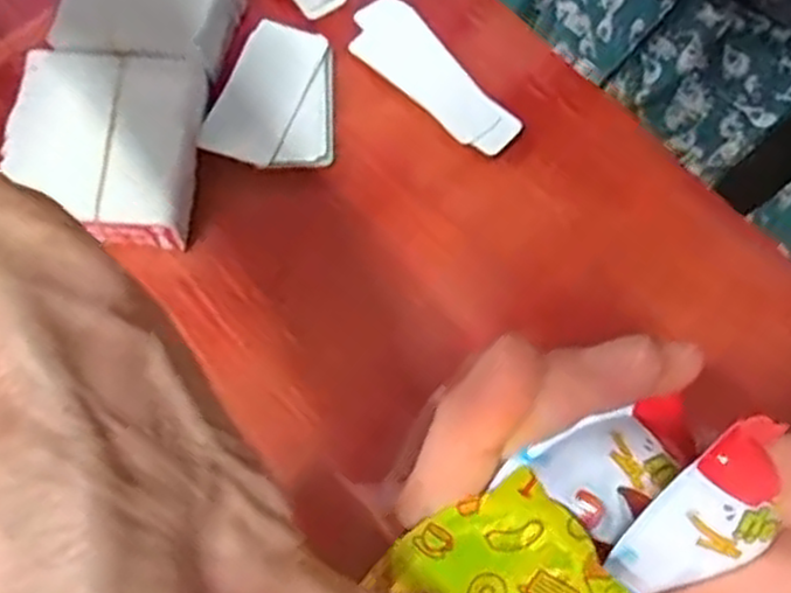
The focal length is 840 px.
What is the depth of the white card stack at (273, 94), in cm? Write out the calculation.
Edge pixels: (266, 19), (265, 168)
True size ≈ 5.8 cm
Size in pixels = √((266 − 265)² + (168 − 19)²) = 149 px
Depth = focal length × true size ÷ size in pixels = 840 × 5.8 ÷ 149 = 32.7 cm
